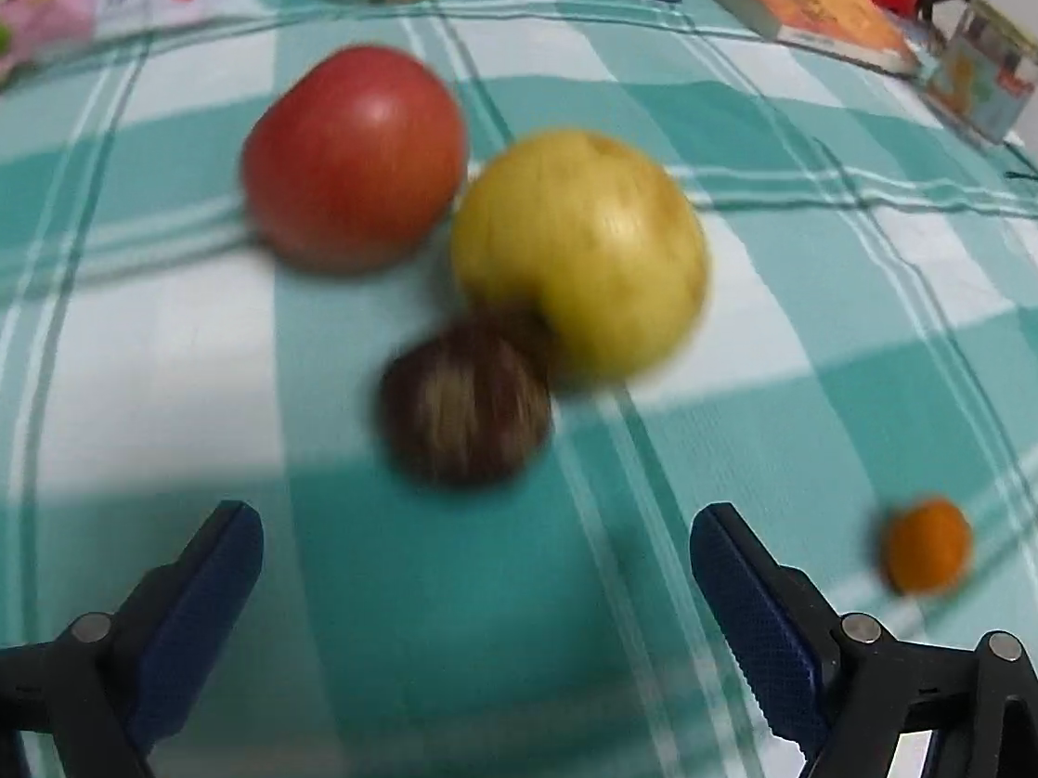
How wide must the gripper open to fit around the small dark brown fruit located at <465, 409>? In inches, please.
1.6 inches.

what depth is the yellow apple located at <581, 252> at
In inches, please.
4.7 inches.

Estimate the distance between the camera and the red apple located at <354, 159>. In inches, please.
5.3 inches.

